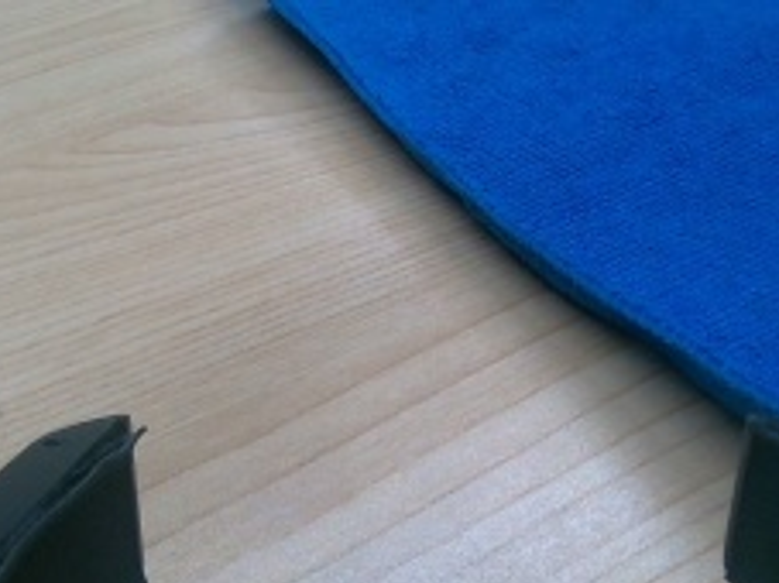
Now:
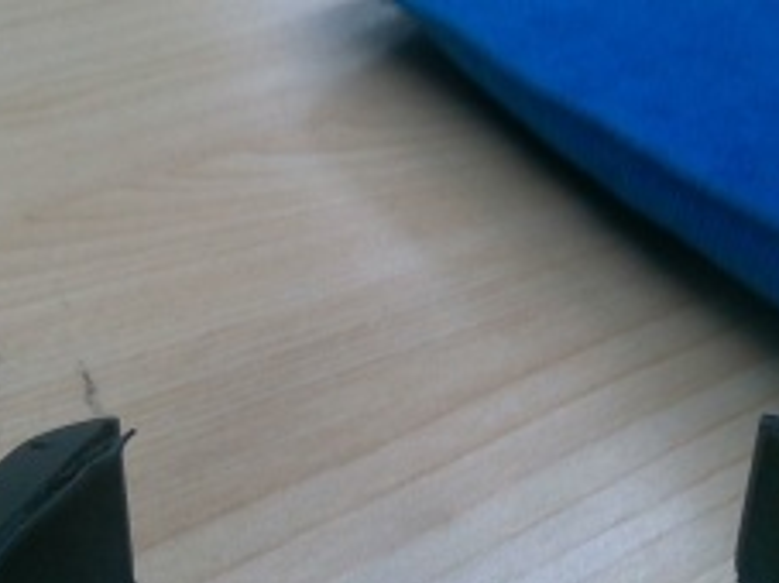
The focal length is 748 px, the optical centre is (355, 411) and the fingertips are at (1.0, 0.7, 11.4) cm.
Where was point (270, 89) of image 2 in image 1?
[178, 57]
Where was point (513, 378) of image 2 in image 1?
[418, 350]
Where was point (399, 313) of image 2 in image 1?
[304, 286]
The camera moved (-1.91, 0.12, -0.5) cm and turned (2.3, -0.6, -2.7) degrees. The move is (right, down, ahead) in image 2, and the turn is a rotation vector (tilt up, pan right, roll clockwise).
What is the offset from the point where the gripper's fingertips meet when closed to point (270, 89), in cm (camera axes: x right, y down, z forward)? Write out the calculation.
Match in image 1: (178, 57)
Lens distortion: small
Without the rotation = (178, 57) rotated by (-2.3, 0.6, 2.7) degrees = (205, 86)
Parallax in x = 205 - 270 = -65 px
Pixels from centre = 205 - 355 = -150 px
Depth = (focal length * move right - pixels from centre * move ahead) / parallax = (748 * (-1.91) - (-150) * (-0.5)) / (-65) = (-1428.68 - 75) / (-65) = -1503.68 / (-65) = 23.1 cm
Right of the camera = (x - centre x) * depth / focal length = (270 - 355) * 23.1 / 748 = -2.6 cm
Down from the camera = (y - centre y) * depth / focal length = (89 - 411) * 23.1 / 748 = -9.9 cm
From the fingertips = (right, down, depth) - fingertips = (-2.6, -9.9, 23.1) - (1.0, 0.7, 11.4) = (-3.6, -10.6, 11.7) cm
Would closing now pinch that exact spot? no
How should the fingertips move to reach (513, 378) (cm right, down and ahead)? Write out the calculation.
Match in image 1: (418, 350)
Lens distortion: small
Without the rotation = (418, 350) rotated by (-2.3, 0.6, 2.7) degrees = (428, 383)
Parallax in x = 428 - 513 = -85 px
Pixels from centre = 428 - 355 = 73 px
Depth = (focal length * move right - pixels from centre * move ahead) / parallax = (748 * (-1.91) - 73 * (-0.5)) / (-85) = (-1428.68 - (-36.5)) / (-85) = -1392.18 / (-85) = 16.4 cm
Right of the camera = (x - centre x) * depth / focal length = (513 - 355) * 16.4 / 748 = 3.5 cm
Down from the camera = (y - centre y) * depth / focal length = (378 - 411) * 16.4 / 748 = -0.7 cm
From the fingertips = (right, down, depth) - fingertips = (3.5, -0.7, 16.4) - (1.0, 0.7, 11.4) = (2.5, -1.4, 5.0) cm
Would closing now pinch that exact spot? no
